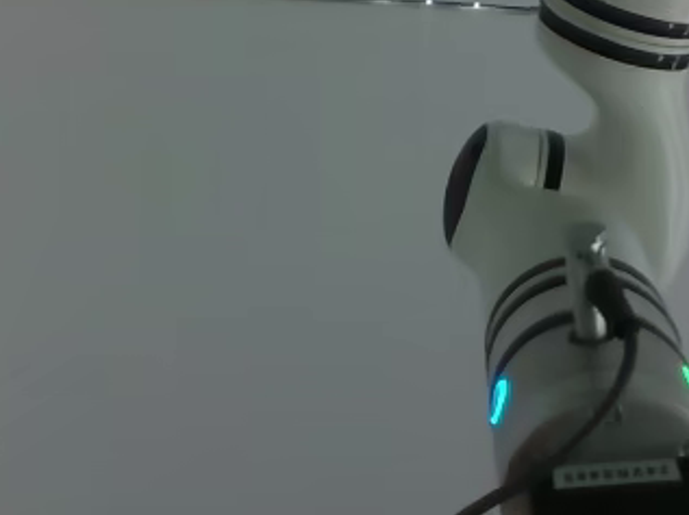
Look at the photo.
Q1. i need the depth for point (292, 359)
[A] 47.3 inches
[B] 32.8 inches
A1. B

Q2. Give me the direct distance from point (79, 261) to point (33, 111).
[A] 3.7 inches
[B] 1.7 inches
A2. A

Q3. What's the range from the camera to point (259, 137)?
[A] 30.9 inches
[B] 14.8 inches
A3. A

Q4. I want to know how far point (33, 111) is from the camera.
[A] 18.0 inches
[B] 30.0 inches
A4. B

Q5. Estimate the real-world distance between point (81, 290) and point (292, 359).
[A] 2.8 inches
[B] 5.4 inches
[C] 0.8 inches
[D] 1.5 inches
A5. B

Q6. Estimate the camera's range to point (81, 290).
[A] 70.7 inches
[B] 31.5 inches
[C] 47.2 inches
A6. B

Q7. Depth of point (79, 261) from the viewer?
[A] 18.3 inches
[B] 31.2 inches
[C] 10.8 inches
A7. B

